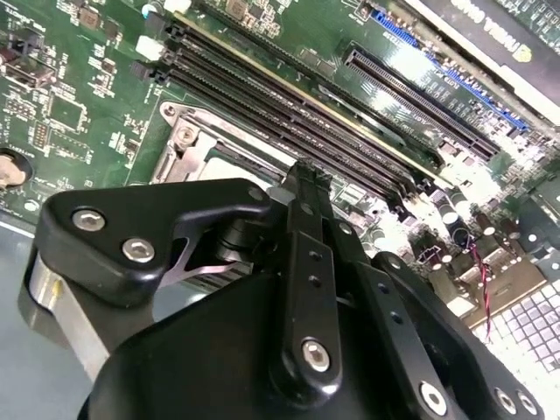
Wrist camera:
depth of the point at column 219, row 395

2.2 inches

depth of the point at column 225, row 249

4.2 inches

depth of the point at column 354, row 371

2.8 inches

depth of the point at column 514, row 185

7.4 inches

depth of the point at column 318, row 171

6.2 inches

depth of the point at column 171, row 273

3.7 inches

